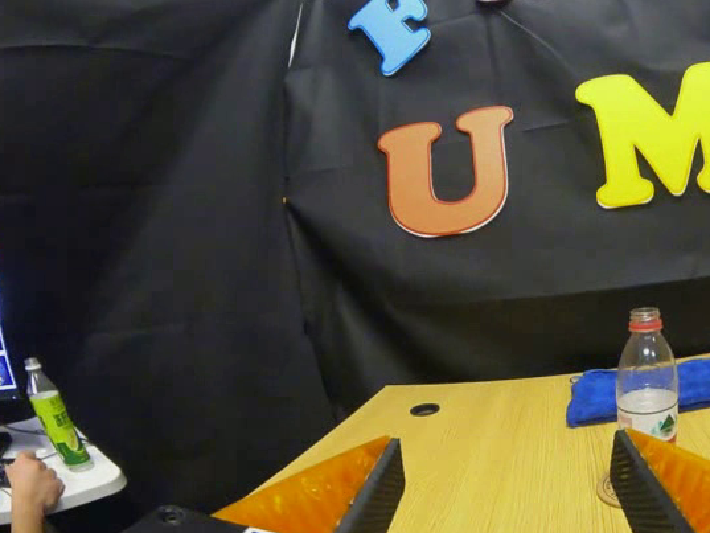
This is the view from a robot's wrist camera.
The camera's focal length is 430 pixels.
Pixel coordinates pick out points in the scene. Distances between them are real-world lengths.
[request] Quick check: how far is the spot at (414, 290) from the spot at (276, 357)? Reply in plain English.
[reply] The vector from the spot at (414, 290) to the spot at (276, 357) has a length of 33.8 centimetres.
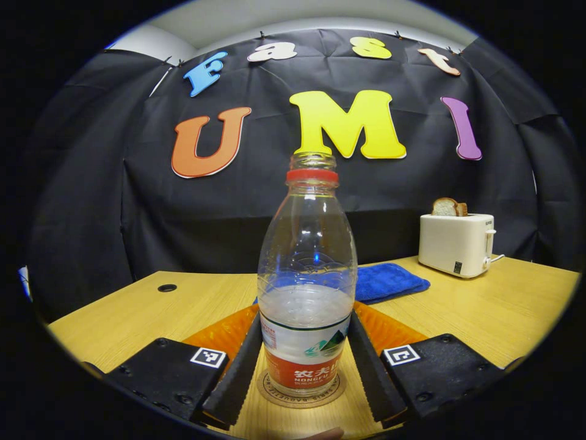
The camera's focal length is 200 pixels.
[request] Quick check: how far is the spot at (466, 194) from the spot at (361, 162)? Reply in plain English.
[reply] The vector from the spot at (466, 194) to the spot at (361, 162) has a length of 40.0 centimetres.
